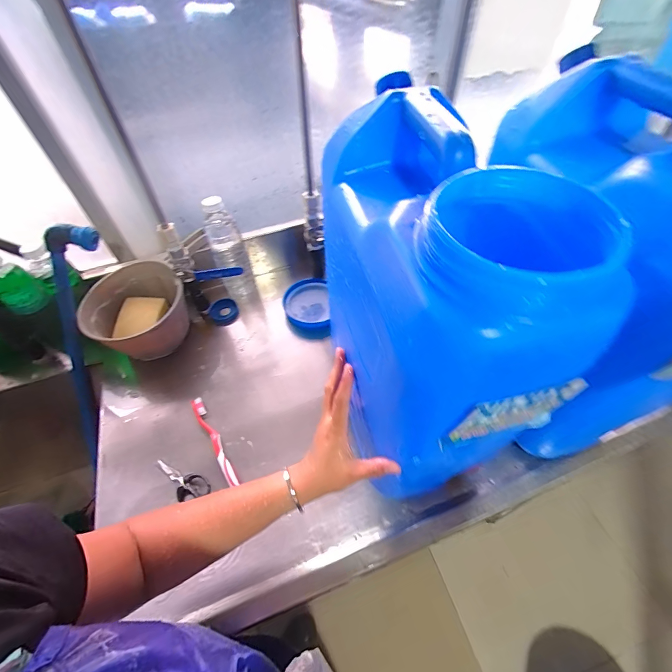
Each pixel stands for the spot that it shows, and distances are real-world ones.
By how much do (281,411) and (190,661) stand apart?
0.358 m

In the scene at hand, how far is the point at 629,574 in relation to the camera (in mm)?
1139

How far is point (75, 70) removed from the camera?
0.557 meters

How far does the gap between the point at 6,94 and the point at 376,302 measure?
2.313ft

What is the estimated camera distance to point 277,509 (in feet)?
1.329

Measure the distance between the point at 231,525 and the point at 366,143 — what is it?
0.426m

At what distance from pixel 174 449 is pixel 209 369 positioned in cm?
15.1

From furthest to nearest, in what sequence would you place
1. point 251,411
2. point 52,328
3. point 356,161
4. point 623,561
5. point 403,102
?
point 623,561, point 52,328, point 251,411, point 356,161, point 403,102

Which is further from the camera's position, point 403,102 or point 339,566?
point 339,566

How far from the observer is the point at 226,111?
2.159 feet

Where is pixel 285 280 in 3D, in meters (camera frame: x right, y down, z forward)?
(-0.117, -0.129, 0.824)

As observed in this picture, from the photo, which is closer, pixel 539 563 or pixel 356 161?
pixel 356 161

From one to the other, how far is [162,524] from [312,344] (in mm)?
375

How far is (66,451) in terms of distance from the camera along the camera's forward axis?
873mm

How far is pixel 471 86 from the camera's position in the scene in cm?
71.3

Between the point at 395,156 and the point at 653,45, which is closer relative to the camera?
the point at 395,156

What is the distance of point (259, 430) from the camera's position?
57.8cm

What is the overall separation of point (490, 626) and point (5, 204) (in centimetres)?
174.6

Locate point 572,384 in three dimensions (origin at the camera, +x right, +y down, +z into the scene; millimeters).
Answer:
(177, 37, 264)

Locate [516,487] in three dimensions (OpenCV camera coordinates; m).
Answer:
(0.257, 0.216, 0.503)

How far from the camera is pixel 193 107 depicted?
0.623m

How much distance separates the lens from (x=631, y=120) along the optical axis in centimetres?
38.0

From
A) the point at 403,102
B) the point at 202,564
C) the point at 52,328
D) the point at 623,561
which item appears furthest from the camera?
the point at 623,561
